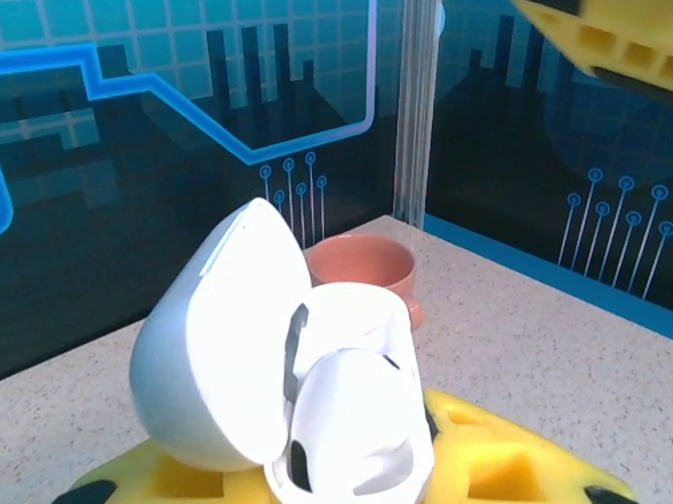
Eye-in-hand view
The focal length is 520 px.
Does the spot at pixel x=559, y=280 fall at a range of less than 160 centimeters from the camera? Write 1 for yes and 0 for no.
1
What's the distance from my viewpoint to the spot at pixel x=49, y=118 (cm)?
46.1 centimeters.
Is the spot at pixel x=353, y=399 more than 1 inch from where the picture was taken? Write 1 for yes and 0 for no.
1
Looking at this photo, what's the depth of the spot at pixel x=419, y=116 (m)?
0.762 meters.
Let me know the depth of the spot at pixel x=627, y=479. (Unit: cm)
40.6 centimeters.
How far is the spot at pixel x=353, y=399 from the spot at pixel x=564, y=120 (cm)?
65.1 centimeters.
